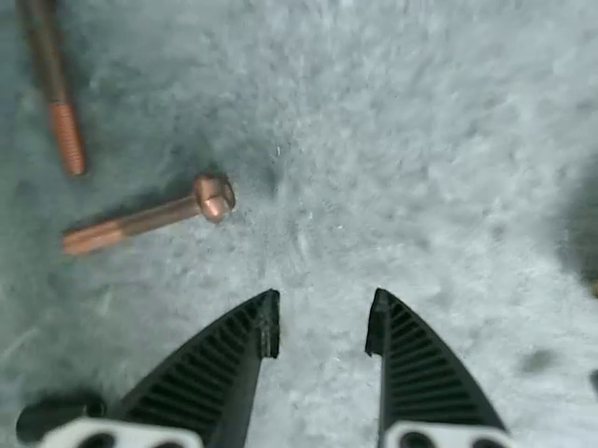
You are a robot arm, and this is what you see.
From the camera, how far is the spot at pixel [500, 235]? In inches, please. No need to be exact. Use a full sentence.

The image puts the spot at pixel [500, 235] at a depth of 7in.

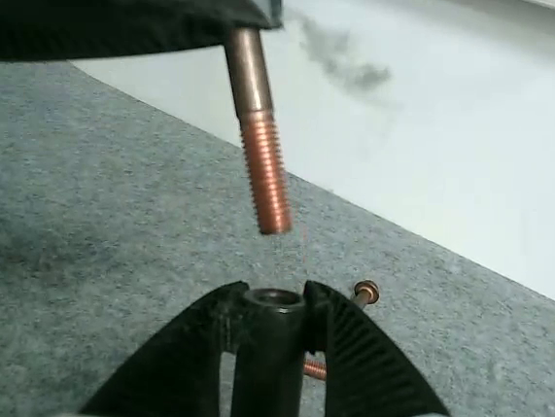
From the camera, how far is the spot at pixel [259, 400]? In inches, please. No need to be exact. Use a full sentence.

The image puts the spot at pixel [259, 400] at a depth of 4in.

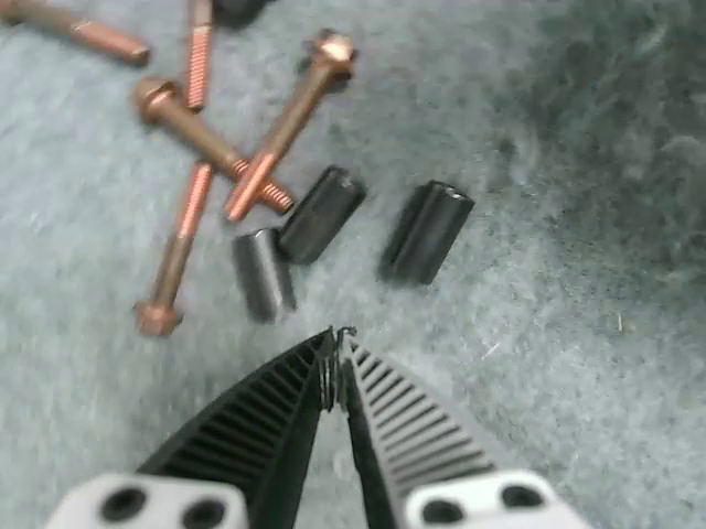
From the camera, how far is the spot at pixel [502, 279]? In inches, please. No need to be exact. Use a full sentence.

The image puts the spot at pixel [502, 279] at a depth of 7in.

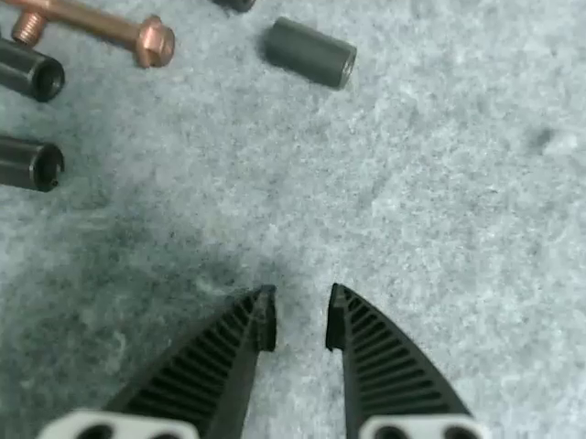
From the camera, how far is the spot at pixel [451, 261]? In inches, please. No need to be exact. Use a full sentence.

The image puts the spot at pixel [451, 261] at a depth of 6in.

